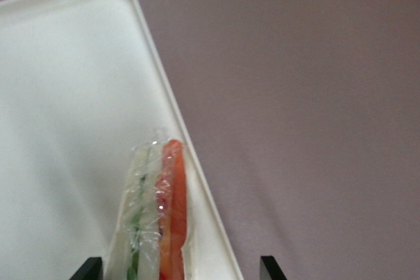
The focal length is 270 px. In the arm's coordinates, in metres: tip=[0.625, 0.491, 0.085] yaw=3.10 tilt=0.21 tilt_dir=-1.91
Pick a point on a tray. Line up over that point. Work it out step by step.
Tray: pixel (46, 139)
Spot straight below the gripper: (184, 252)
Error right in the image ≈ -0.127 m
Error up in the image ≈ 0.087 m
Image right, in the arm's axes = (cos(yaw), sin(yaw)) = (cos(3.10), sin(3.10)) = (-0.999, 0.042)
Image up, in the arm's axes = (-sin(yaw), cos(yaw)) = (-0.042, -0.999)
Move = error right × image right + error up × image up = -0.127 × (-0.999, 0.042) + 0.087 × (-0.042, -0.999) = (0.123, -0.092) m
Target = tip + move = (0.625, 0.491) + (0.123, -0.092) = (0.748, 0.399) m
Distance to move = √(0.123² + (-0.092)²) = 0.154 m
Lined up already (within 0.02 m)? 0.154 ≥ 0.02, so no
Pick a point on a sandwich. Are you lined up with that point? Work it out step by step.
Sandwich: pixel (150, 239)
Spot straight below the gripper: (184, 252)
Error right in the image ≈ -0.021 m
Error up in the image ≈ 0.009 m
Image right, in the arm's axes = (cos(yaw), sin(yaw)) = (cos(3.10), sin(3.10)) = (-0.999, 0.042)
Image up, in the arm's axes = (-sin(yaw), cos(yaw)) = (-0.042, -0.999)
Move = error right × image right + error up × image up = -0.021 × (-0.999, 0.042) + 0.009 × (-0.042, -0.999) = (0.021, -0.010) m
Target = tip + move = (0.625, 0.491) + (0.021, -0.010) = (0.646, 0.481) m
Distance to move = √(0.021² + (-0.010)²) = 0.023 m
Lined up (within 0.02 m)? 0.023 ≥ 0.02, so no
